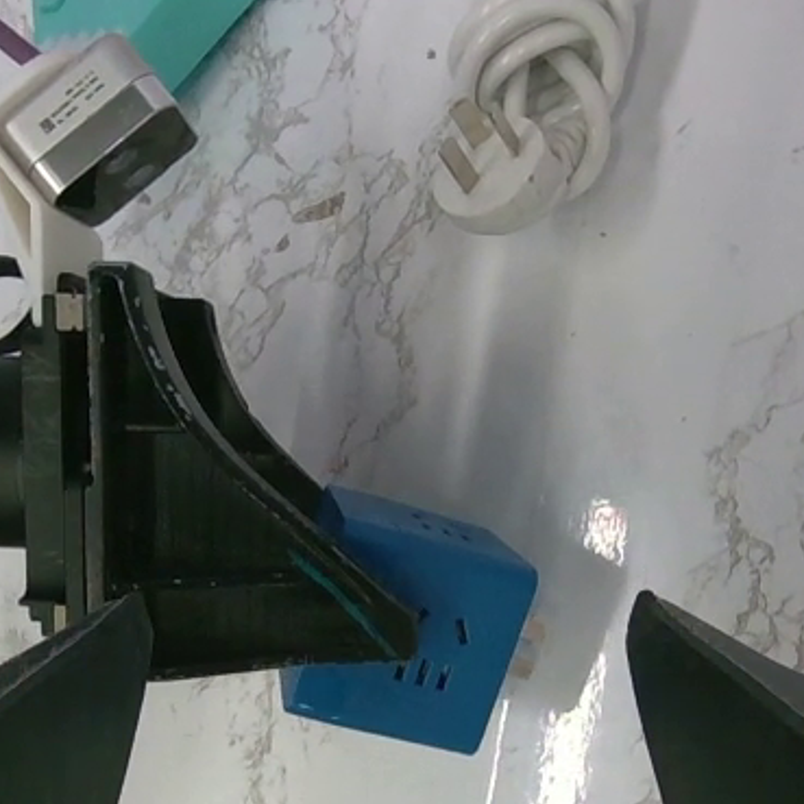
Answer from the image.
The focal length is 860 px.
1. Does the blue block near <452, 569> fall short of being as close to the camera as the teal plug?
No.
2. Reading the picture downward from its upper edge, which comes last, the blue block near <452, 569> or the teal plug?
The blue block.
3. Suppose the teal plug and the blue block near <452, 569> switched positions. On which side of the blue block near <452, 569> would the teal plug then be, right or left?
Right.
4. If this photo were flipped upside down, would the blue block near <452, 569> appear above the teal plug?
Yes.
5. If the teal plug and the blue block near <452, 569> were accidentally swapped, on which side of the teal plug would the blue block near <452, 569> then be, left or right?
Left.
